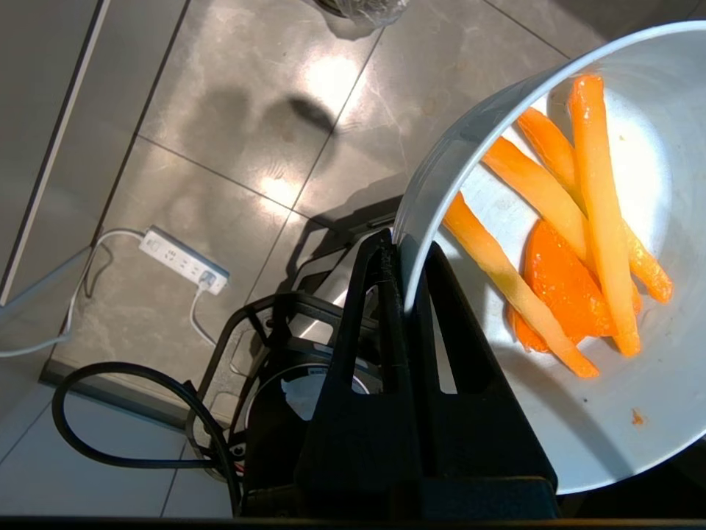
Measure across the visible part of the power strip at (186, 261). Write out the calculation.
True span ≈ 21.3 cm
Opposite edges: (144, 235), (225, 286)
Span in the image = √((225 − 144)² + (286 − 235)²) = 96 px
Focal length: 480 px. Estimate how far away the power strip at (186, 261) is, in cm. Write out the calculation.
Depth = focal length × true span ÷ span in the image = 480 × 21.3 ÷ 96 = 106.5 cm
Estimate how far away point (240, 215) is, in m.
1.12
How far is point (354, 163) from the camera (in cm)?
111.1
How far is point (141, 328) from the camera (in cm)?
120.1
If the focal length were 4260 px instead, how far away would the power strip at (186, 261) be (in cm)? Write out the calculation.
Depth = focal length × true span ÷ span in the image = 4260 × 21.3 ÷ 96 = 945.2 cm
